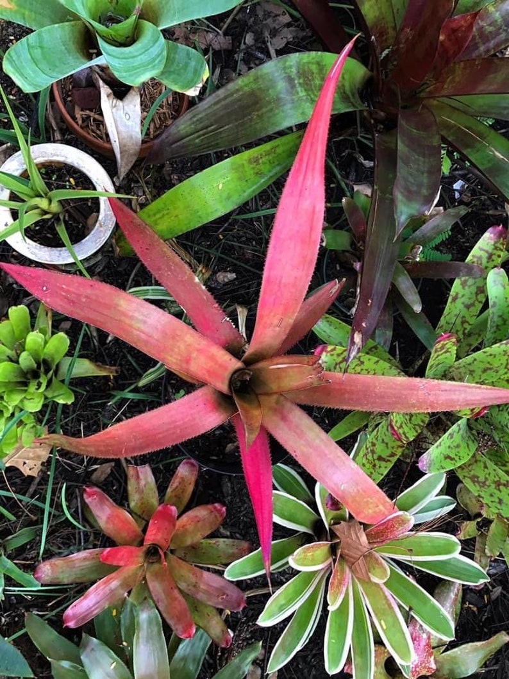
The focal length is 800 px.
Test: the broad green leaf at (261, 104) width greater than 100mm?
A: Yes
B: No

B

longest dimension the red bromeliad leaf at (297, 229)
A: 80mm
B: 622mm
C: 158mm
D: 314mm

D

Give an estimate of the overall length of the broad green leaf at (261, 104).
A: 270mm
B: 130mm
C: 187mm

A

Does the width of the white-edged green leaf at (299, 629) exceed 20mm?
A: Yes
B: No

A

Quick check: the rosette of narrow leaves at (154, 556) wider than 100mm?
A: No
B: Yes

B

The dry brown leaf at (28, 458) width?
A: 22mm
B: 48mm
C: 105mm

B

